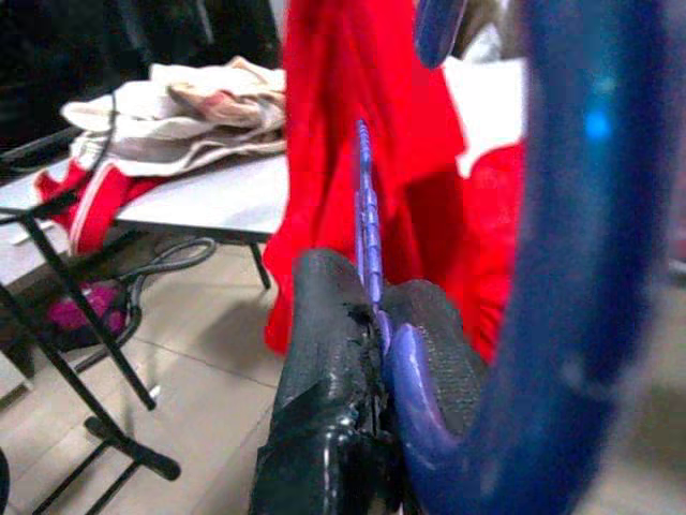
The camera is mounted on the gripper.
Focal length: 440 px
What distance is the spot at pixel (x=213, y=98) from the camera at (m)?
About 0.609 m.
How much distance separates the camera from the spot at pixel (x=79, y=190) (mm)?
About 602 mm.
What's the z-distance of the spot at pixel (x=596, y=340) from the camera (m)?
About 0.046 m.
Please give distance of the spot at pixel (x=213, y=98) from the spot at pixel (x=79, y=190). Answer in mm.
About 230 mm.
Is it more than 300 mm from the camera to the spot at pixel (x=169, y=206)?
Yes.
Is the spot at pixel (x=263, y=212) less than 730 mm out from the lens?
Yes.
